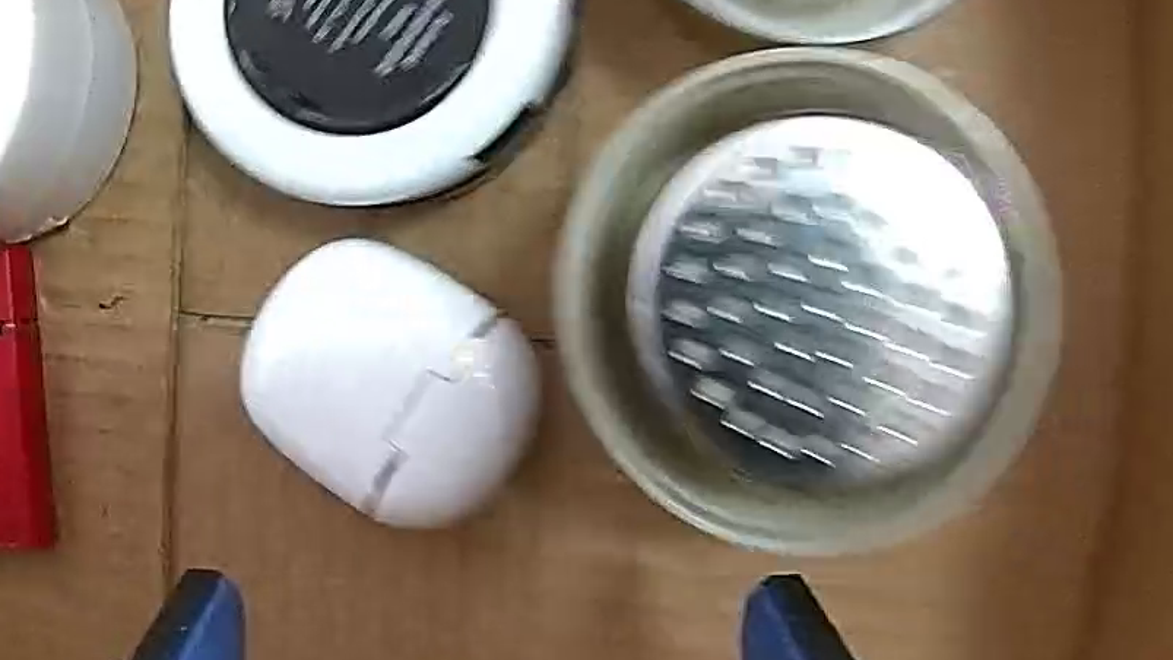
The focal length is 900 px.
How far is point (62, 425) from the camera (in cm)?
17.5
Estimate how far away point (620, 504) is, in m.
0.16
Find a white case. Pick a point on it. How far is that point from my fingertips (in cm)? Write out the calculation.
Where the fingertips would meet: pixel (494, 603), depth: about 12.9 cm
White case: pixel (389, 383), depth: about 13.9 cm
Forward = object depth - fingertip depth = 13.9 - 12.9 = 1.0 cm
Right of the fingertips: about -1.6 cm
Down from the fingertips: about -3.2 cm
Total distance = sqrt(forward^2 + right^2 + down^2) = sqrt(1.0^2 + (-1.6)^2 + (-3.2)^2) = 3.7 cm
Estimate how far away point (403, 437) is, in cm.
13.9
